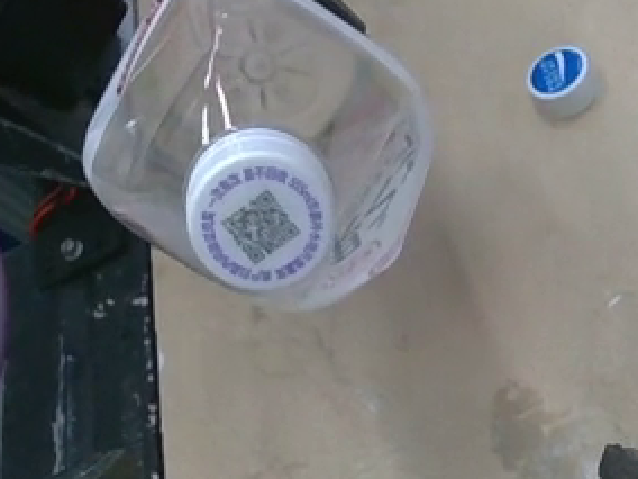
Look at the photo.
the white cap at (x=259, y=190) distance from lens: 6.7 inches
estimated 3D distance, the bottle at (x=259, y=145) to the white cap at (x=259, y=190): 0.3 inches
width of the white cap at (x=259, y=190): 1.1 inches
